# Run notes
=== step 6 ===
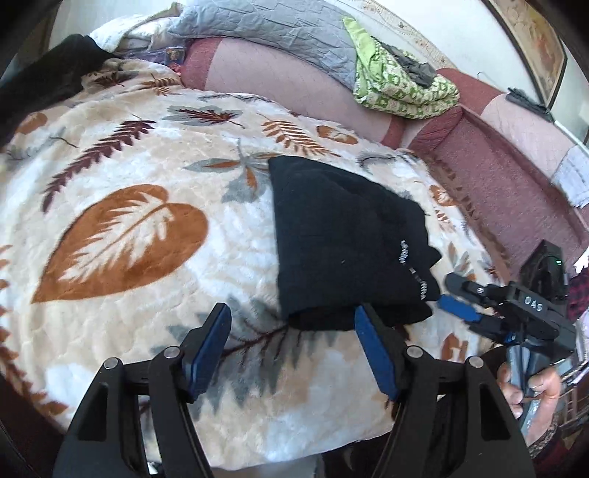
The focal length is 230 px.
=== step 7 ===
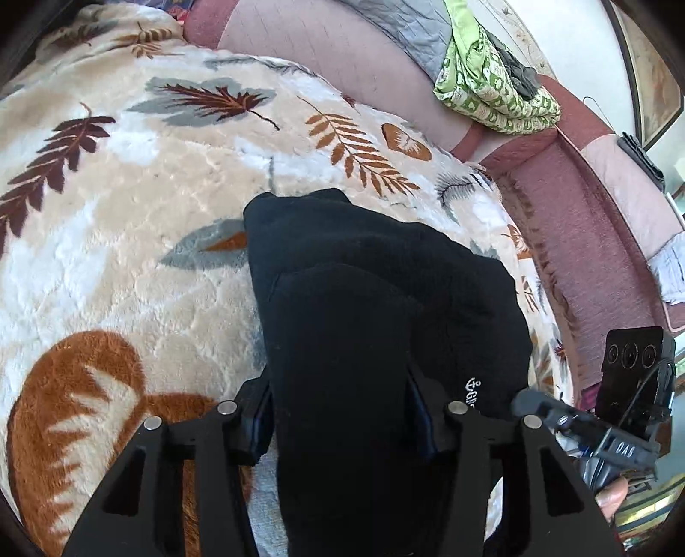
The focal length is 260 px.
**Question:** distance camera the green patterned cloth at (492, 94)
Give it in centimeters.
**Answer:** 35.7 cm

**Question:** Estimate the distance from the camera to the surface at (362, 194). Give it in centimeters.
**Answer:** 23.2 cm

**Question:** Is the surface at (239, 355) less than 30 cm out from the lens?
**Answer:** yep

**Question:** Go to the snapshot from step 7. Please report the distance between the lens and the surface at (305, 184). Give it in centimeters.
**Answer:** 19.2 cm

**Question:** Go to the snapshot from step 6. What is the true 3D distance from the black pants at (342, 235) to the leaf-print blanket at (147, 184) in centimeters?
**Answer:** 18.7 cm

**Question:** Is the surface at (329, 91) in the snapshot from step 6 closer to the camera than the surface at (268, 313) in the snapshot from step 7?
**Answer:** nope

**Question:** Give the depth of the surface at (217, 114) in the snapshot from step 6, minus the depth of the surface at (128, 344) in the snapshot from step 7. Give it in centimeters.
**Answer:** 27.0 cm

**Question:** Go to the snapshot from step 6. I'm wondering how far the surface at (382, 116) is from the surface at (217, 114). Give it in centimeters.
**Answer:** 55.8 cm

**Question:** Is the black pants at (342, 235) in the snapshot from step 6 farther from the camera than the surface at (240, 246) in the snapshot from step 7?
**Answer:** yep

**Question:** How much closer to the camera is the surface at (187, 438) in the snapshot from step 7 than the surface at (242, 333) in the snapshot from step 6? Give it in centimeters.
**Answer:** 7.3 cm

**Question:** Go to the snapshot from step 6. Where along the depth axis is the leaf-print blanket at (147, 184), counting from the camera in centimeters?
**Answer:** 18.3 cm

